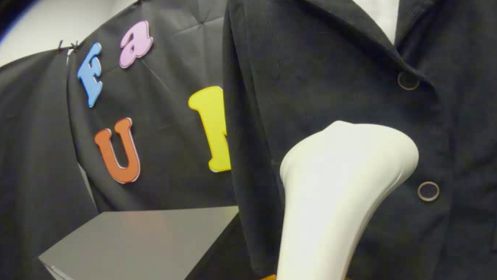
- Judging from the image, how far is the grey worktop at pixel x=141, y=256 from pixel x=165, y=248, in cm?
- The grey worktop at pixel x=141, y=256 and pixel x=165, y=248 are 4.8 cm apart.
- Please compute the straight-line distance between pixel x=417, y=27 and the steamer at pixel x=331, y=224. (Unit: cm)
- The distance of pixel x=417, y=27 from the steamer at pixel x=331, y=224 is about 25.3 cm.
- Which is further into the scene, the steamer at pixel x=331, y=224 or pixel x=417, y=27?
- Between the steamer at pixel x=331, y=224 and pixel x=417, y=27, the one lying at greater depth is pixel x=417, y=27.
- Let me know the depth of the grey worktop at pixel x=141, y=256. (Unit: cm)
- The range from the camera to the grey worktop at pixel x=141, y=256 is 31.2 cm.
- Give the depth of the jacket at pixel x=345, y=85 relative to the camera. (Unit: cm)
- Relative to the camera, the jacket at pixel x=345, y=85 sits at a depth of 22.0 cm.
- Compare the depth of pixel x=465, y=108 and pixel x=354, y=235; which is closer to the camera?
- Checking pixel x=465, y=108 against pixel x=354, y=235, the one with less depth is pixel x=354, y=235.
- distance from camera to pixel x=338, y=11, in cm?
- From where the picture was taken, pixel x=338, y=11 is about 20.3 cm away.
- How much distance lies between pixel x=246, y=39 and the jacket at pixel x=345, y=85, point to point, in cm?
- The straight-line distance between pixel x=246, y=39 and the jacket at pixel x=345, y=85 is 15.5 cm.
